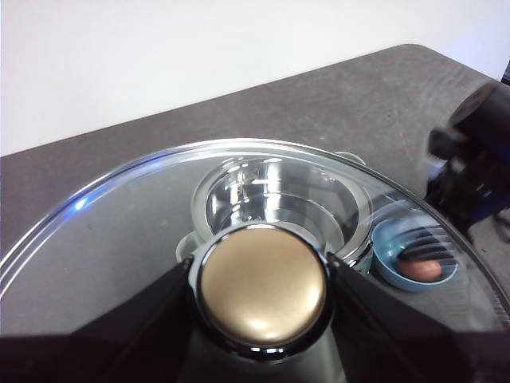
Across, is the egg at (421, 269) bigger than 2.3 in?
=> no
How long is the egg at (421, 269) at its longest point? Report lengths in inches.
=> 2.0
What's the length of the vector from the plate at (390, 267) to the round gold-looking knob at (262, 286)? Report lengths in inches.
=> 17.8
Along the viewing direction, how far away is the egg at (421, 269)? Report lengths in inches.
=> 19.7
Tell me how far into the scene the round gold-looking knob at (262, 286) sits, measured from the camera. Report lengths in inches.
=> 3.9
